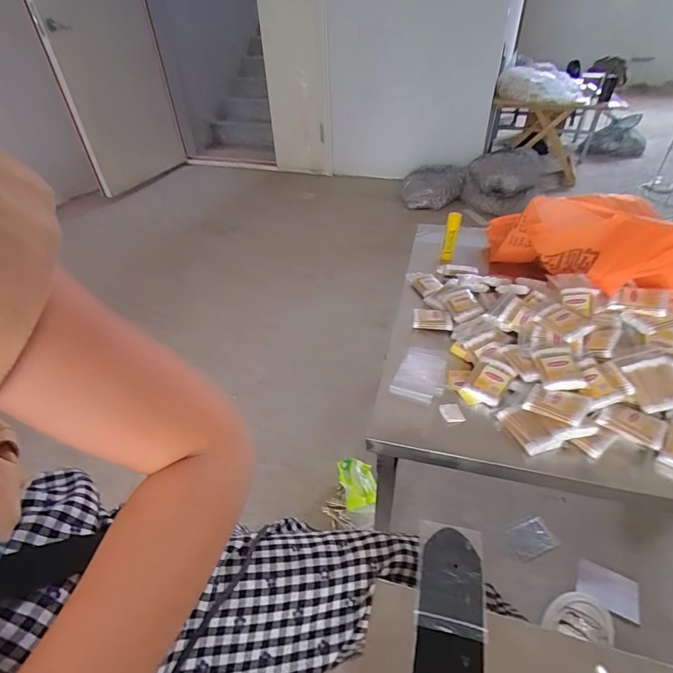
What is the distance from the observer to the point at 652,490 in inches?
19.25

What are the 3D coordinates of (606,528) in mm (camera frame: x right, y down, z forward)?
(645, 458, 919)

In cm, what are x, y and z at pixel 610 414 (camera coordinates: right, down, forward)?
(38.3, 10.9, 53.7)

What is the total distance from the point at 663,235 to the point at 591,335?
18.9 centimetres

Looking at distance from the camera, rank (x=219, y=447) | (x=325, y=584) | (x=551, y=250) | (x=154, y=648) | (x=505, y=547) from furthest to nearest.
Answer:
(x=505, y=547) → (x=551, y=250) → (x=325, y=584) → (x=219, y=447) → (x=154, y=648)

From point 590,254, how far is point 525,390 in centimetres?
32.6

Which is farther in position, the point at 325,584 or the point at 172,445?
the point at 325,584

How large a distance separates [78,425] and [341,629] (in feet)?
1.112

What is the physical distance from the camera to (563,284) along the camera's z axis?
720 mm

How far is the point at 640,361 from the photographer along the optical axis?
570 millimetres

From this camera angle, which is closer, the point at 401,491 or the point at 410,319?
the point at 410,319

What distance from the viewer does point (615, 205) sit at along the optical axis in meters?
0.695

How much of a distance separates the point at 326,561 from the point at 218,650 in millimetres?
125

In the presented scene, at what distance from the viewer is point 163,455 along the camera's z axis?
225mm

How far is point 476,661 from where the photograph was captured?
1.135 ft

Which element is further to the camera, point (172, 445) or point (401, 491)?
point (401, 491)

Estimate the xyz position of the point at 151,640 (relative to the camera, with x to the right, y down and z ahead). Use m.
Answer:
(-0.090, 0.148, 0.188)

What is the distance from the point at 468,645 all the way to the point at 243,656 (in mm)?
208

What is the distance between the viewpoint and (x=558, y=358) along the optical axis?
58.5 cm

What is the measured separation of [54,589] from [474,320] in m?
0.674

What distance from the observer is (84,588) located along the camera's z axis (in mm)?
187

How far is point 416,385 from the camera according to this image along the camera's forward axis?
0.623 metres

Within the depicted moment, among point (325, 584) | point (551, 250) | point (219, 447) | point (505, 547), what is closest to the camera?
point (219, 447)
